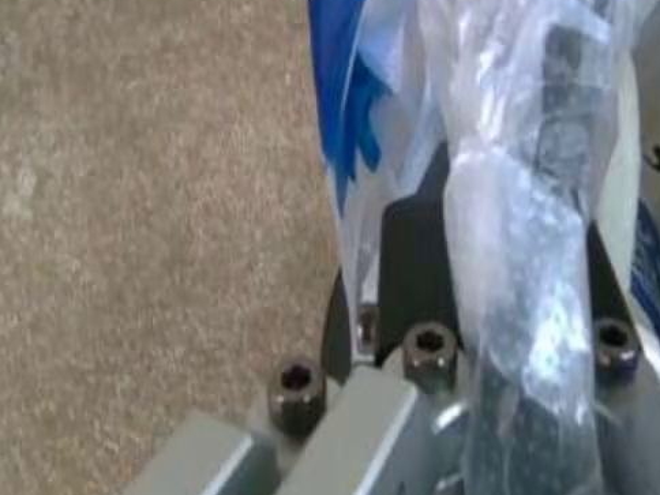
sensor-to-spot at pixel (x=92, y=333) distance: 41.5 cm
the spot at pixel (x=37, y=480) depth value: 39.5 cm
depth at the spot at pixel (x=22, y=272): 42.1 cm
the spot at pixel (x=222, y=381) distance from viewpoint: 41.4 cm
